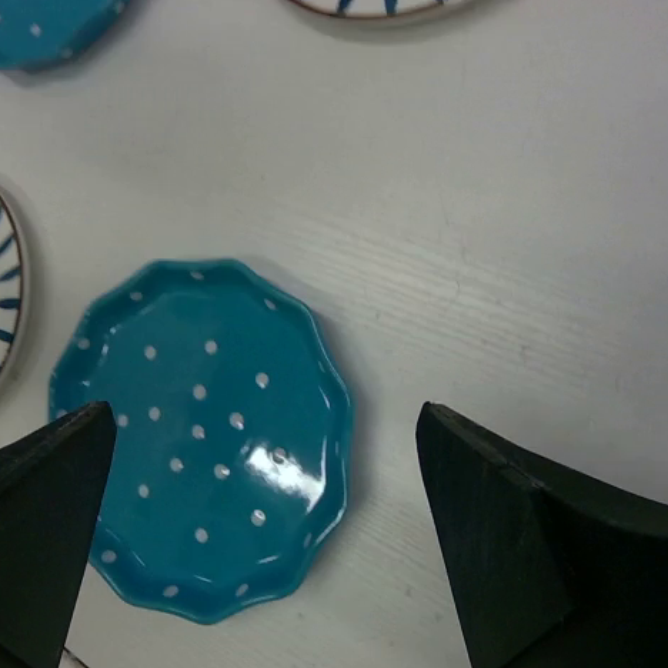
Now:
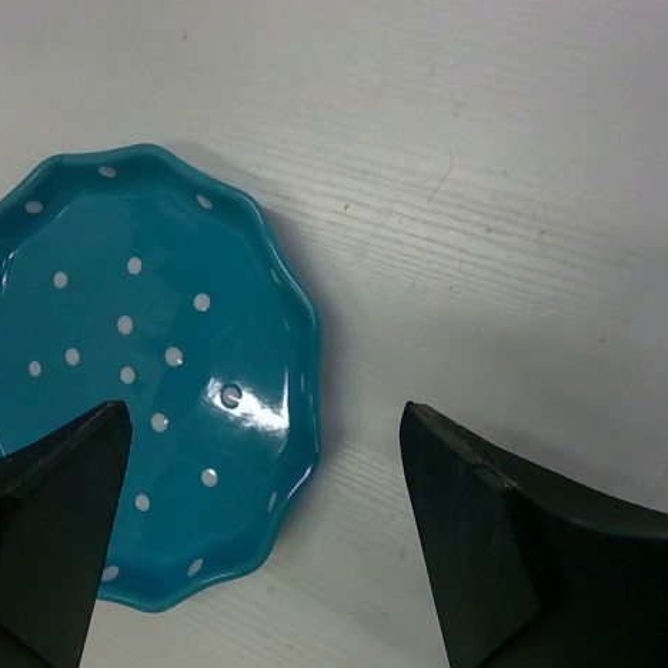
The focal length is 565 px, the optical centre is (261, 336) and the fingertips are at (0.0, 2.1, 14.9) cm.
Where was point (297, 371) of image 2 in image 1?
[333, 439]
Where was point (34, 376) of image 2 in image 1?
[122, 426]
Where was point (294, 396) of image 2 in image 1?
[330, 458]
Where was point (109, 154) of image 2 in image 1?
[200, 264]
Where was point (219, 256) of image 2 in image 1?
[277, 345]
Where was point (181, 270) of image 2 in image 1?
[247, 354]
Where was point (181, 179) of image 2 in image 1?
[254, 286]
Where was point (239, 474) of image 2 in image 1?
[281, 517]
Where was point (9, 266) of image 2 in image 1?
[111, 339]
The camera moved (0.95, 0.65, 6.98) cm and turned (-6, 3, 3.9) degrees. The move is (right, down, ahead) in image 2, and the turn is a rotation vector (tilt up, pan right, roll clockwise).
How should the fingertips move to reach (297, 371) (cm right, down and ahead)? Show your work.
In image 1: (333, 439)
Lens distortion: small
Corrected for the turn = (333, 439) rotated by (6, -3, -3.9) degrees = (307, 374)
Parallax in x = 307 - 297 = 10 px
Pixels from centre = 307 - 261 = 46 px
Depth = (focal length × move right - pixels from centre × move ahead) / parallax = (565 × 0.95 - 46 × 6.98) / 10 = (536.75 - 321.08) / 10 = 215.67 / 10 = 21.6 cm
Right of the camera = (x - centre x) × depth / focal length = (297 - 261) × 21.6 / 565 = 1.4 cm
Down from the camera = (y - centre y) × depth / focal length = (371 - 336) × 21.6 / 565 = 1.3 cm
Offset = (right, down, depth) - fingertips = (1.4, 1.3, 21.6) - (0.0, 2.1, 14.9) = (1.4, -0.8, 6.7) cm
If I closed now, would that point be between the fingertips? no
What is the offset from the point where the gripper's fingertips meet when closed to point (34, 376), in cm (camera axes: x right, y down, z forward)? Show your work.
In image 1: (122, 426)
Lens distortion: small
Corrected for the turn = (122, 426) rotated by (6, -3, -3.9) degrees = (97, 377)
Parallax in x = 97 - 34 = 63 px
Pixels from centre = 97 - 261 = -164 px
Depth = (focal length × move right - pixels from centre × move ahead) / parallax = (565 × 0.95 - (-164) × 6.98) / 63 = (536.75 - (-1144.72)) / 63 = 1681.47 / 63 = 26.7 cm
Right of the camera = (x - centre x) × depth / focal length = (34 - 261) × 26.7 / 565 = -10.7 cm
Down from the camera = (y - centre y) × depth / focal length = (376 - 336) × 26.7 / 565 = 1.9 cm
Offset = (right, down, depth) - fingertips = (-10.7, 1.9, 26.7) - (0.0, 2.1, 14.9) = (-10.7, -0.2, 11.8) cm
If I closed now, would that point be between the fingertips? no
